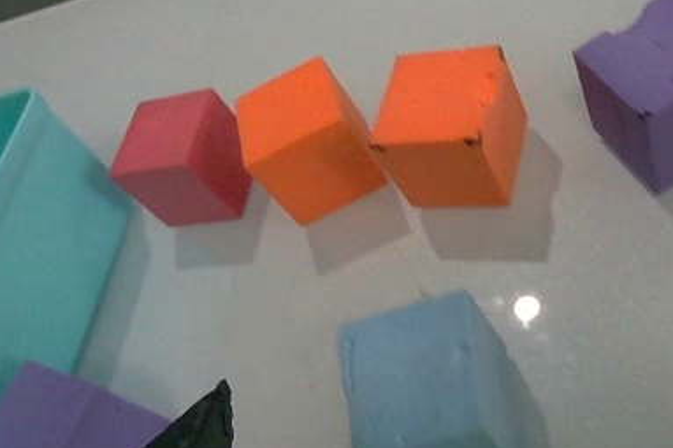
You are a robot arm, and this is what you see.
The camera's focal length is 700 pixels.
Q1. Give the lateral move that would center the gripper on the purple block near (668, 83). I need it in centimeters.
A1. right 9.5

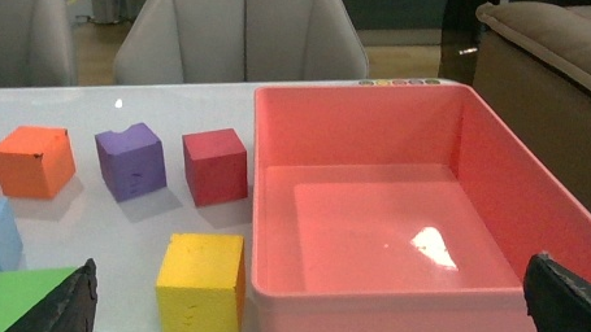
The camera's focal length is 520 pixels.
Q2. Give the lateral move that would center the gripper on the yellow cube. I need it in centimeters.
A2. left 4.3

